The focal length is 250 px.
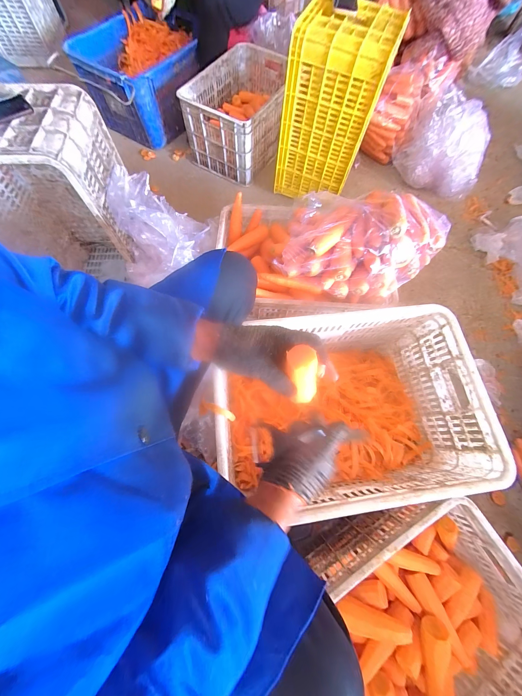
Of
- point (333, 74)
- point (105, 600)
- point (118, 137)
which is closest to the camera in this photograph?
point (105, 600)

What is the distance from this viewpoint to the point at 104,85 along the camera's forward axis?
1.025 m

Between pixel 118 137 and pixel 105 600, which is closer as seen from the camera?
pixel 105 600

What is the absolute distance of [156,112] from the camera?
1.140 meters

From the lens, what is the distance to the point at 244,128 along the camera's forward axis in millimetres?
968

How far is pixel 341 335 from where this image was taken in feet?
2.363

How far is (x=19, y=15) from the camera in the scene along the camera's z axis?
1.234 meters

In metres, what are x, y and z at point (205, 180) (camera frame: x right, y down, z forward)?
(-0.273, -0.822, 1.215)

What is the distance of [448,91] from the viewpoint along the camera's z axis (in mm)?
978

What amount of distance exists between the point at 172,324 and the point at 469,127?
1494 mm

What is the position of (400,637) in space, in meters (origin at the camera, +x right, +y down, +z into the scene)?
(0.283, 0.586, 0.500)

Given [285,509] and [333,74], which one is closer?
[285,509]

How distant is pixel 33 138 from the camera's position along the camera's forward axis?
20.48 inches

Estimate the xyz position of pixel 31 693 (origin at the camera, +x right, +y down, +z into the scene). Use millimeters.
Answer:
(-109, 163, 117)

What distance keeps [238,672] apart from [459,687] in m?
0.741

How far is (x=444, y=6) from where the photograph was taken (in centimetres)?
104.6

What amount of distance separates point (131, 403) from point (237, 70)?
62.73 inches

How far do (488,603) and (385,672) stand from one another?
0.300 m

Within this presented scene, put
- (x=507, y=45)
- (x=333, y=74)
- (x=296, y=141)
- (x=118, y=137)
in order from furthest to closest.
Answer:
(x=507, y=45)
(x=118, y=137)
(x=296, y=141)
(x=333, y=74)

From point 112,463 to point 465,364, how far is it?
2.399ft

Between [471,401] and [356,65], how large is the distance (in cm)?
95.9

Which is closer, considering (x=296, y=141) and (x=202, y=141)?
(x=296, y=141)

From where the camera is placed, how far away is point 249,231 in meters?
0.810
